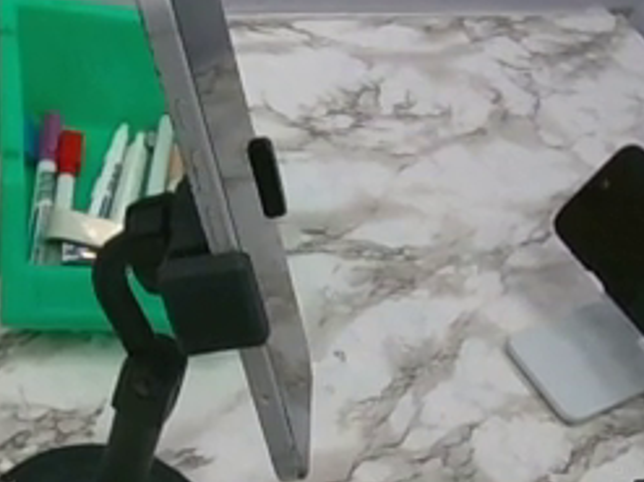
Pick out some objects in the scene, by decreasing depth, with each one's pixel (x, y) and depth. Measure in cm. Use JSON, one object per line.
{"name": "marker pen", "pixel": [71, 141], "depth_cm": 56.5}
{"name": "marker pen", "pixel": [129, 188], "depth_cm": 56.1}
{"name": "marker pen", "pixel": [102, 194], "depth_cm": 55.2}
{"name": "marker pen", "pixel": [45, 173], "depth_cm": 54.9}

